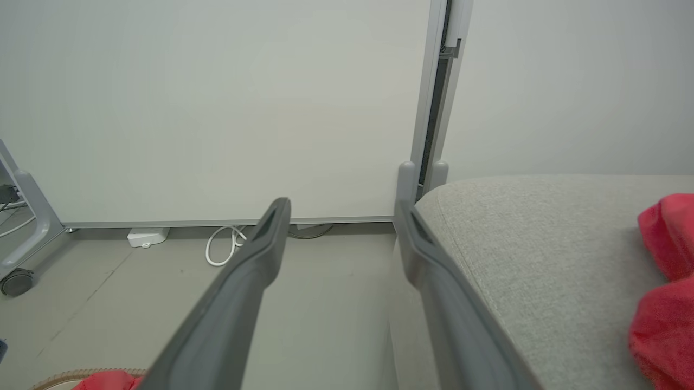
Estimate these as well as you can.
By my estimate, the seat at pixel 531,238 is 236 millimeters from the camera.
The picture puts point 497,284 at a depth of 210 millimeters.
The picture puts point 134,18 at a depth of 471 millimeters.
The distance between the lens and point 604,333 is 157 millimeters.
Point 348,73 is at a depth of 535 millimeters.
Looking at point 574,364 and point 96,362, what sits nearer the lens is point 574,364.
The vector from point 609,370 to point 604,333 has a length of 24 millimeters.
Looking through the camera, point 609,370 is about 140 millimeters away.
